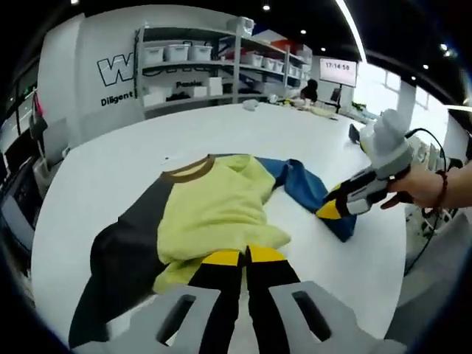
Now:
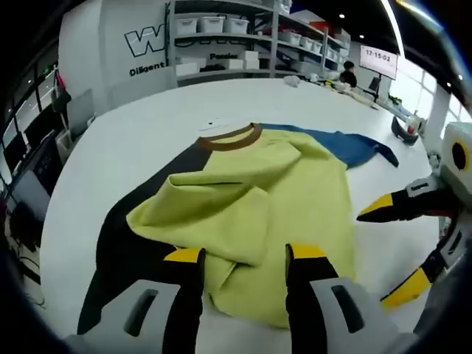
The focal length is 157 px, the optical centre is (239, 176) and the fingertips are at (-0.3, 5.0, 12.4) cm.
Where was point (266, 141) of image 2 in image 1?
[219, 170]
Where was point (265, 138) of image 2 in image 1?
[218, 167]
